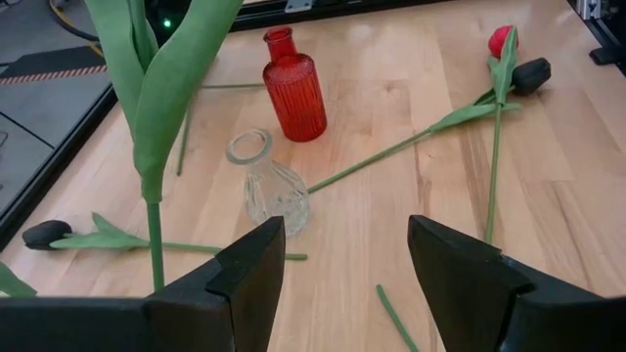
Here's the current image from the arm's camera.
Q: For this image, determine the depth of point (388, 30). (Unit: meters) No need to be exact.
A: 0.51 meters.
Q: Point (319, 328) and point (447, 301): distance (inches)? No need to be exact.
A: 8 inches.
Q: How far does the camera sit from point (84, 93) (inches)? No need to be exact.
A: 96 inches.
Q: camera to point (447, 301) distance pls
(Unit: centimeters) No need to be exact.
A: 8 centimeters.
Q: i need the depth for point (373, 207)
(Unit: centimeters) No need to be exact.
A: 32 centimeters.
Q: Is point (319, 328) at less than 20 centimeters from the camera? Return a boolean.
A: False
